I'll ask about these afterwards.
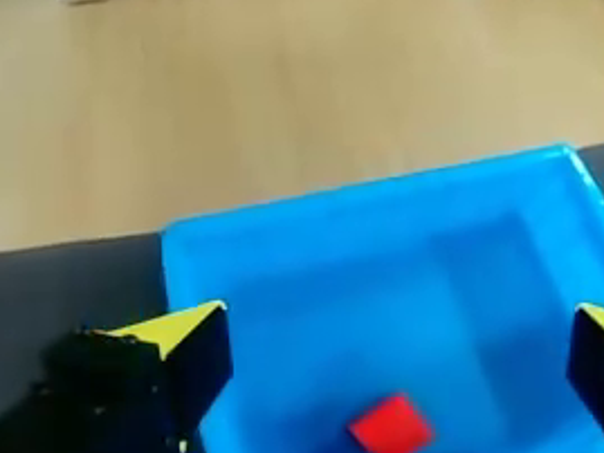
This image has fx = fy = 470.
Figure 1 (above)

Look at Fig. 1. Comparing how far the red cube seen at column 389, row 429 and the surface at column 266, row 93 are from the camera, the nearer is the red cube seen at column 389, row 429.
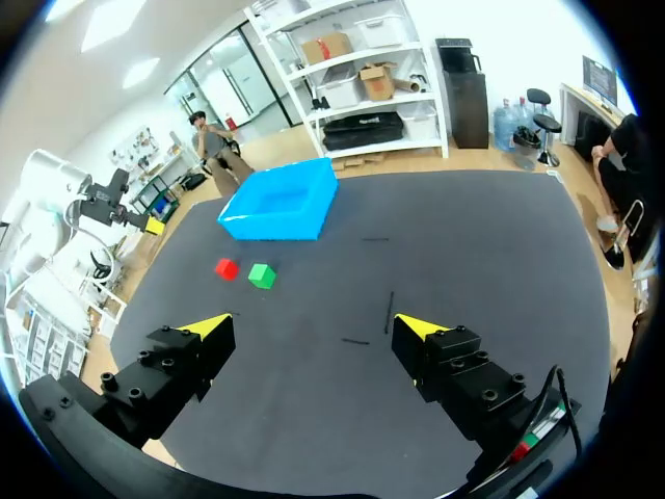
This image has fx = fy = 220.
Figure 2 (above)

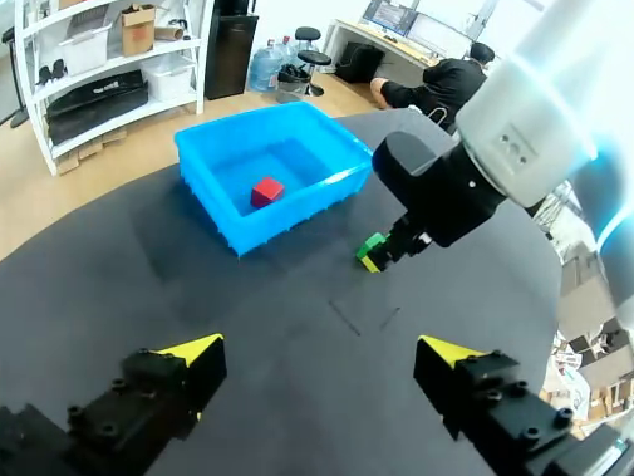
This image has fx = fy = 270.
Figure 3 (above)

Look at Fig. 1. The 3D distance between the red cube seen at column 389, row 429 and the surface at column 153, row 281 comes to 0.15 meters.
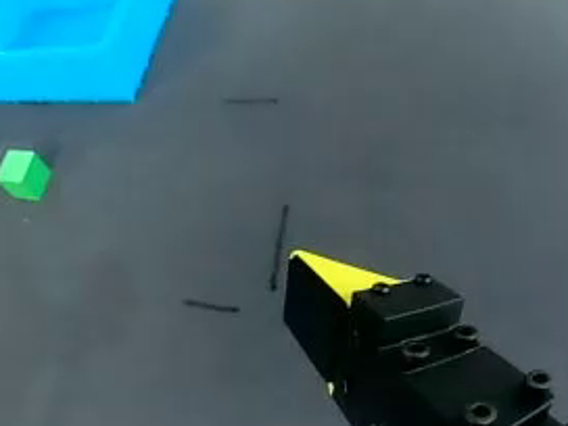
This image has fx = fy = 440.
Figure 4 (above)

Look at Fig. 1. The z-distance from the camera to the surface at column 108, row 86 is 1.24 meters.
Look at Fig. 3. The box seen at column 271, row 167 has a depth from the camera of 0.38 meters.
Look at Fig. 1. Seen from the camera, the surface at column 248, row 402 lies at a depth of 0.24 meters.
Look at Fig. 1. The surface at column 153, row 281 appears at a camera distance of 0.27 meters.
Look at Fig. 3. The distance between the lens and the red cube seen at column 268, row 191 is 0.31 meters.
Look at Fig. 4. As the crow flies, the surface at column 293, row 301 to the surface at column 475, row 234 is 0.20 meters.
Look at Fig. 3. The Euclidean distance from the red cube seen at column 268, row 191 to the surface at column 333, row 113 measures 1.99 meters.
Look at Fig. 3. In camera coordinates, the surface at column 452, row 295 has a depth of 0.34 meters.
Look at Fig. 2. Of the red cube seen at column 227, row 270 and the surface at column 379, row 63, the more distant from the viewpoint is the surface at column 379, row 63.
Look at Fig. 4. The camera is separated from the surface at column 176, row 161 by 0.33 meters.
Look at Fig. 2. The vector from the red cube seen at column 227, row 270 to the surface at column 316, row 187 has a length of 0.23 meters.
